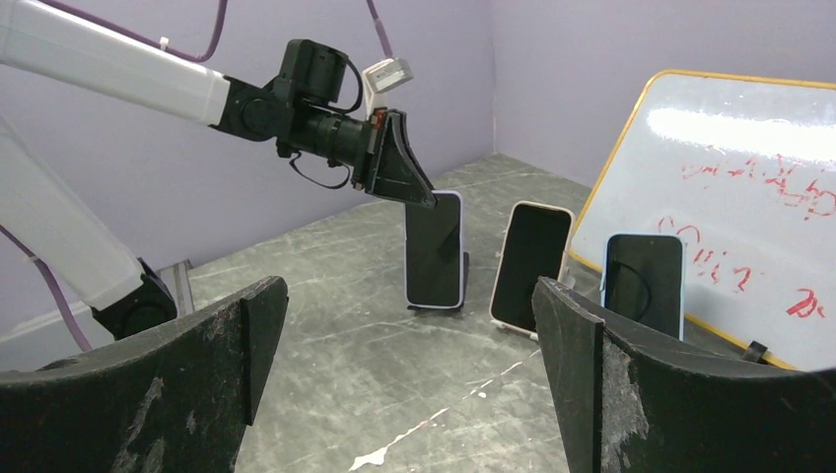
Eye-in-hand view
Q: Under 22 cm from my fingertips to the black phone stand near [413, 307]?
A: no
